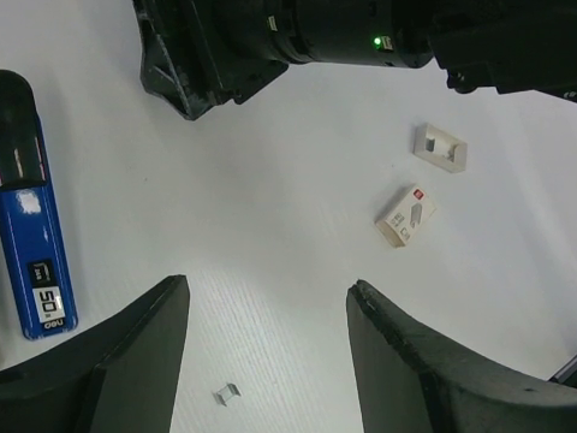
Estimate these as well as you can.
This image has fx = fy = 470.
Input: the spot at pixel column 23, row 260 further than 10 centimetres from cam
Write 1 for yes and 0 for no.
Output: 1
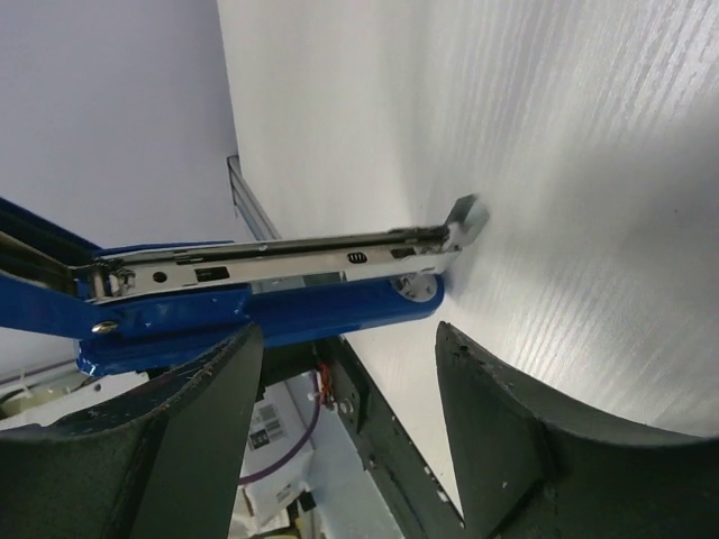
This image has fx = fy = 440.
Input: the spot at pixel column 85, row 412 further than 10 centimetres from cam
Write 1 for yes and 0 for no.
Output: 0
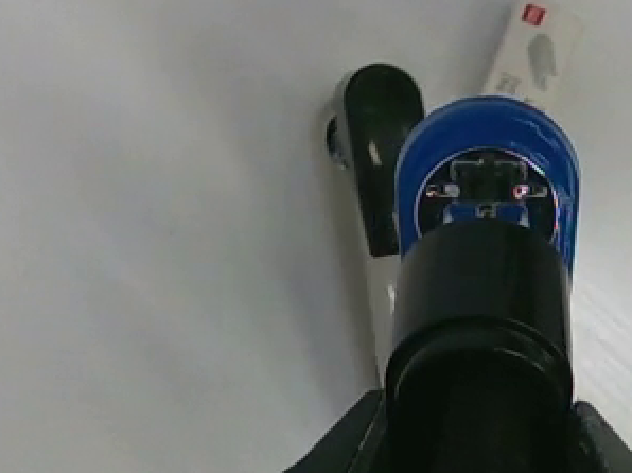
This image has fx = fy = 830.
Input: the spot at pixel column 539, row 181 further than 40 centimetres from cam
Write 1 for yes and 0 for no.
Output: 0
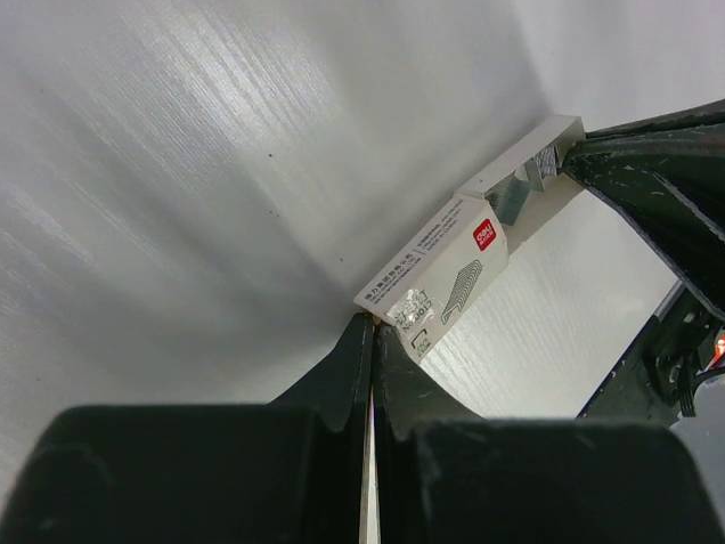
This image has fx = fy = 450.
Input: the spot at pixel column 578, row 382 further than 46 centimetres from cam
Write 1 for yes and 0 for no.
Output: 0
